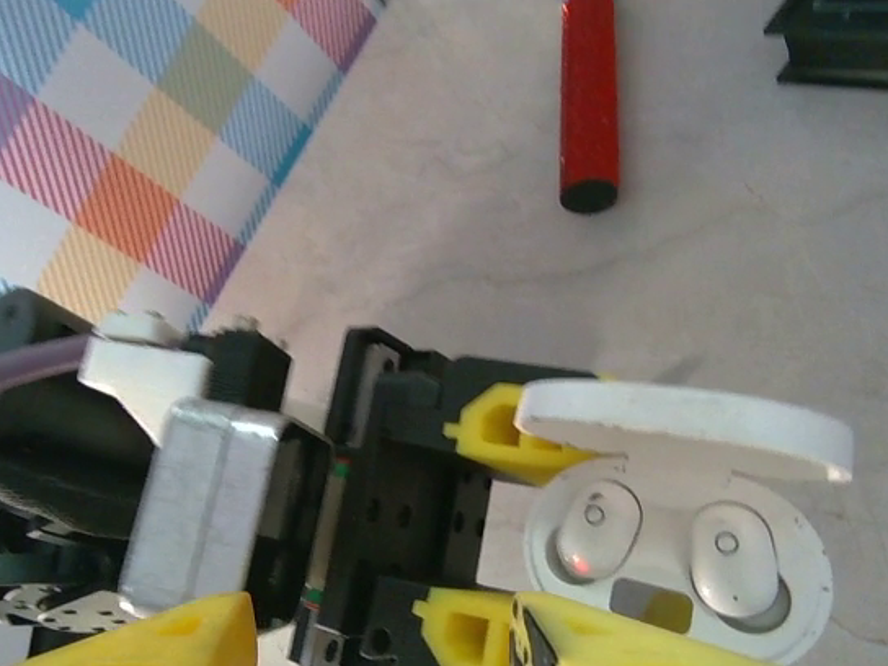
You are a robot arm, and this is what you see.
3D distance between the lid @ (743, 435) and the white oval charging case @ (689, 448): 1.3 cm
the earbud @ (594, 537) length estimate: 2.3 cm
